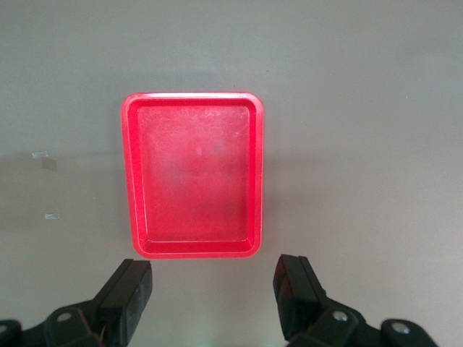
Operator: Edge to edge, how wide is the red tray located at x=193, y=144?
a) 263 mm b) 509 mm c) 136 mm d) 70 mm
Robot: a
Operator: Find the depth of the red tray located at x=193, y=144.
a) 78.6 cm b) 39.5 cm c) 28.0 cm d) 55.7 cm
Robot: d
